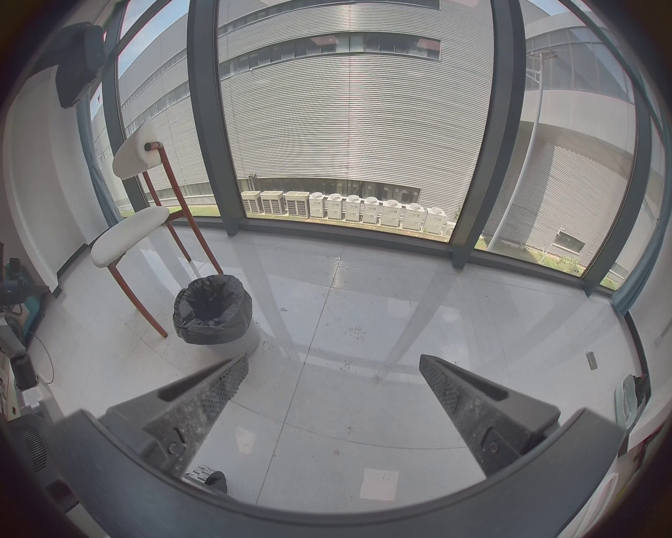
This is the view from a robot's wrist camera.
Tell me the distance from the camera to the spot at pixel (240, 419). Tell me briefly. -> About 41.8 centimetres.
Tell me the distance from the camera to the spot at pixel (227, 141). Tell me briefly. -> About 86.6 centimetres.
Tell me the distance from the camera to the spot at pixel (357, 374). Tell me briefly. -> About 54.6 centimetres.
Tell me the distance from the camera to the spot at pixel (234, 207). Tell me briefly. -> About 111.6 centimetres.
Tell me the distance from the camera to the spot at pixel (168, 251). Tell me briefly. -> About 101.2 centimetres.
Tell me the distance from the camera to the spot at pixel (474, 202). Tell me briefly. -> About 70.7 centimetres.
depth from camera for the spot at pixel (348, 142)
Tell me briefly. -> It's 81.2 centimetres away.
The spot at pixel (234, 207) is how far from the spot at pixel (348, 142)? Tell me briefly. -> Estimated: 85.4 centimetres.
